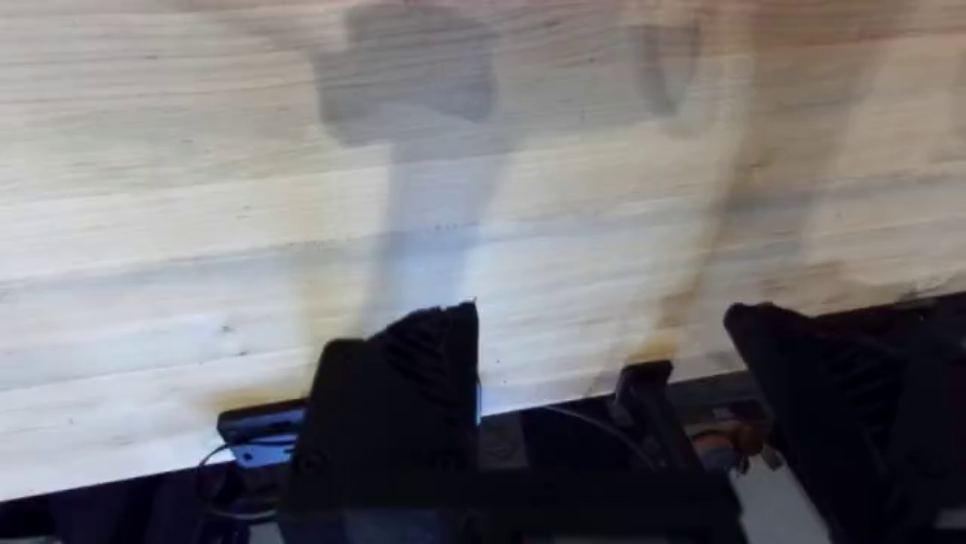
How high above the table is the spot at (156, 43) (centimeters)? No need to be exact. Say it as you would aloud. zero centimetres
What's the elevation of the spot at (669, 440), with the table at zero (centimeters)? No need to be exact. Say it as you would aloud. six centimetres
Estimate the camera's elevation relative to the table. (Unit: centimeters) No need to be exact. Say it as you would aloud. twenty-six centimetres
